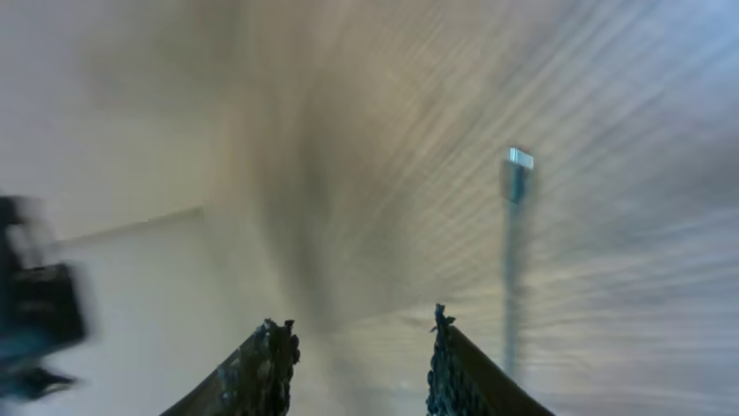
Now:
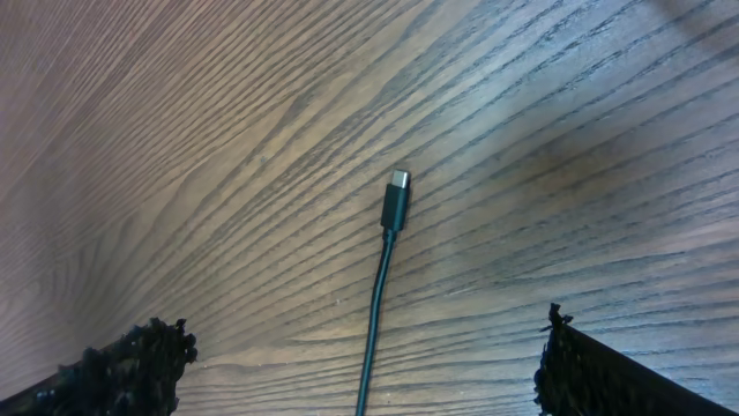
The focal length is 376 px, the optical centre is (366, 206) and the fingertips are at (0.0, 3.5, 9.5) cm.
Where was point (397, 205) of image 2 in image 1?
[512, 179]
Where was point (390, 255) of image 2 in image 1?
[515, 223]
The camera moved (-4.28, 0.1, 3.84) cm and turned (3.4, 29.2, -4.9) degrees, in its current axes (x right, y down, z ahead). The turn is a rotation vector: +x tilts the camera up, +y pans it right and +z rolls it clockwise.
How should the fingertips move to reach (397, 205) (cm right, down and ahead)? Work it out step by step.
Match in image 1: (512, 179)
Lens distortion: small
Without the rotation = (512, 179) rotated by (-3.4, -29.2, 4.9) degrees = (314, 207)
Shift in x = 314 − 397 = -83 px
Pixels from centre = 314 − 366 = -52 px
Depth = (focal length × move right − pixels from centre × move ahead) / shift = (376 × (-4.28) − (-52) × 3.84) / (-83) = (-1609.28 − (-199.68)) / (-83) = -1409.6 / (-83) = 17.0 cm
Right of the camera = (x − centre x) × depth / focal length = (397 − 366) × 17.0 / 376 = 1.4 cm
Down from the camera = (y − centre y) × depth / focal length = (205 − 206) × 17.0 / 376 = 0.0 cm
From the fingertips = (right, down, depth) − fingertips = (1.4, 0.0, 17.0) − (0.0, 3.5, 9.5) = (1.4, -3.5, 7.5) cm
Between the fingers? no
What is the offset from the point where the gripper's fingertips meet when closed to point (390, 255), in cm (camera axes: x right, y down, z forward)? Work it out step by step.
Match in image 1: (515, 223)
Lens distortion: small
Without the rotation = (515, 223) rotated by (-3.4, -29.2, 4.9) degrees = (314, 248)
Shift in x = 314 − 390 = -76 px
Pixels from centre = 314 − 366 = -52 px
Depth = (focal length × move right − pixels from centre × move ahead) / shift = (376 × (-4.28) − (-52) × 3.84) / (-76) = (-1609.28 − (-199.68)) / (-76) = -1409.6 / (-76) = 18.5 cm
Right of the camera = (x − centre x) × depth / focal length = (390 − 366) × 18.5 / 376 = 1.2 cm
Down from the camera = (y − centre y) × depth / focal length = (255 − 206) × 18.5 / 376 = 2.4 cm
From the fingertips = (right, down, depth) − fingertips = (1.2, 2.4, 18.5) − (0.0, 3.5, 9.5) = (1.2, -1.1, 9.0) cm
Between the fingers? no
